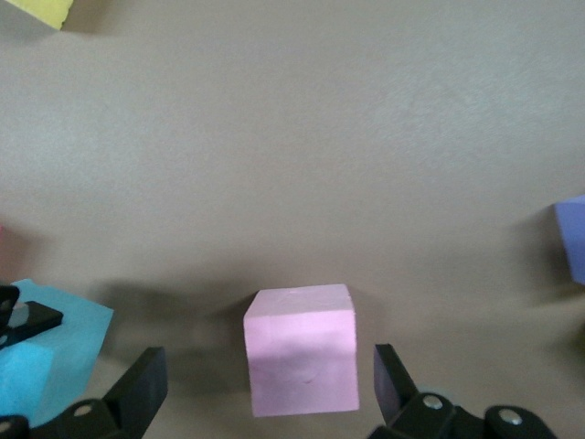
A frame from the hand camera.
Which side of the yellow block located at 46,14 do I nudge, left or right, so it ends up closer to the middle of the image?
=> left
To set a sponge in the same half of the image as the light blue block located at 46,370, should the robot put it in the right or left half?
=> left
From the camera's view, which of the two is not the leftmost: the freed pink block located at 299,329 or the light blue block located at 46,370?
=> the freed pink block
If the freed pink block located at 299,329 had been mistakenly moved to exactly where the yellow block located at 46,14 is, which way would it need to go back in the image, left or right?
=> right
